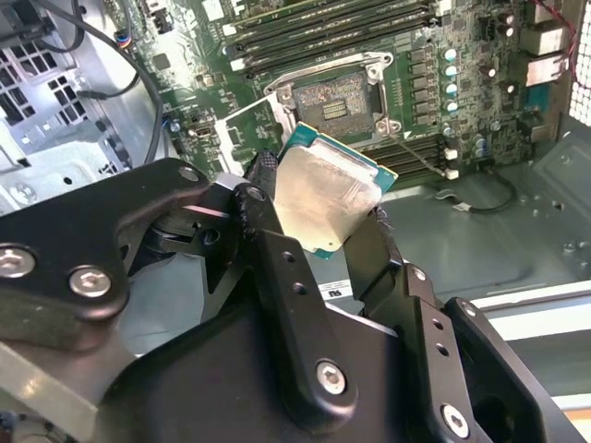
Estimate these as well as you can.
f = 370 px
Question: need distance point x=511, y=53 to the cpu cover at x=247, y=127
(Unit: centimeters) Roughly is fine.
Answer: I'd say 21 centimeters.

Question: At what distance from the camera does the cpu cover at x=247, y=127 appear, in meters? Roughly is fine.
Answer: About 0.31 meters from the camera.

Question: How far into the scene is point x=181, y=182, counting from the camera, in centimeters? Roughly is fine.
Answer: Close to 10 centimeters.

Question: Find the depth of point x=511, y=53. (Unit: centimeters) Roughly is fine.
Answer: About 27 centimeters from the camera.

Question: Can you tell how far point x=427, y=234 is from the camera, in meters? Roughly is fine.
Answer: I'd estimate 0.29 meters.

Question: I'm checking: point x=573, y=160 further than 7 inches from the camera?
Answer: yes

